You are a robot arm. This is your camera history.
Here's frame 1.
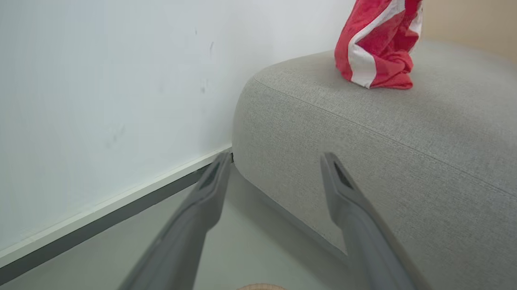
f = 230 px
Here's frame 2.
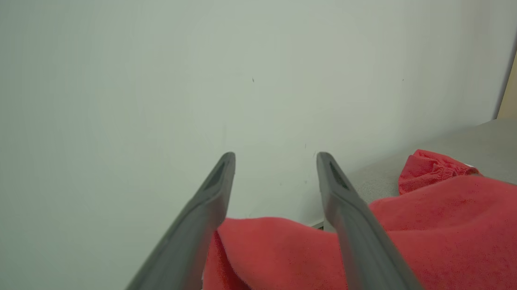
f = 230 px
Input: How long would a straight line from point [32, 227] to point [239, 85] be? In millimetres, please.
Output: 529 mm
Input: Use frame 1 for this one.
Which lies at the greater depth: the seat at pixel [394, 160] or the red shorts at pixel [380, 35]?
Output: the red shorts
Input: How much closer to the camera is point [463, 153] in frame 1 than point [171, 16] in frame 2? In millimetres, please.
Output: 199 mm
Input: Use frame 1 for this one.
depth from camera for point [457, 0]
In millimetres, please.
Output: 960 mm
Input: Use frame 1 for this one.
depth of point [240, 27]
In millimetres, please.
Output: 531 mm
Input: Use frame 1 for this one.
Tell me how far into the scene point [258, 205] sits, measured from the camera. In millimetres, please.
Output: 571 mm
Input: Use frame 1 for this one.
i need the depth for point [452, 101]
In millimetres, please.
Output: 316 mm
